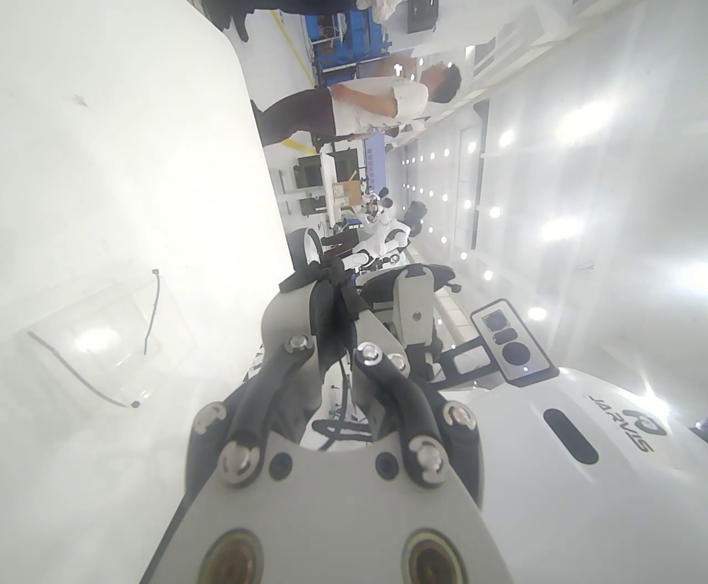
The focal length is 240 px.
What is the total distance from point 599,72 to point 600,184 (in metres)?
1.237

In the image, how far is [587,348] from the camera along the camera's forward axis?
3.210m

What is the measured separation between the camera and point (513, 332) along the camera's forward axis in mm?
198

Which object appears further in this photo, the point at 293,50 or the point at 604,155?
the point at 293,50

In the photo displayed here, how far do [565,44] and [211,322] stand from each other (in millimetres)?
5143

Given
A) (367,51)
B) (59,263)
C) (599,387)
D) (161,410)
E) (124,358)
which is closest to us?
(59,263)

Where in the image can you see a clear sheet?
(106, 316)

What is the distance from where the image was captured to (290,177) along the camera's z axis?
3083 millimetres

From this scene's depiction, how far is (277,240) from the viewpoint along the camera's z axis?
0.715 metres

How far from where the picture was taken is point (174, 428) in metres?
0.300

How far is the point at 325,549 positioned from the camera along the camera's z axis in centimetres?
4.7

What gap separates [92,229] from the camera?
0.236 m

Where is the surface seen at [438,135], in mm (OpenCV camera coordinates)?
(2333, -3661, 5851)

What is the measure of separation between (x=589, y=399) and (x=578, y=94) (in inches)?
177.60

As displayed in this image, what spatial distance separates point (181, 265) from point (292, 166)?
10.808ft

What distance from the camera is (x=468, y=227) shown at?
5324 mm

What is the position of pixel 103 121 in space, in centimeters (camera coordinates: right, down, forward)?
(-24.8, -17.6, 25.8)

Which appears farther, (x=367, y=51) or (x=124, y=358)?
(x=367, y=51)
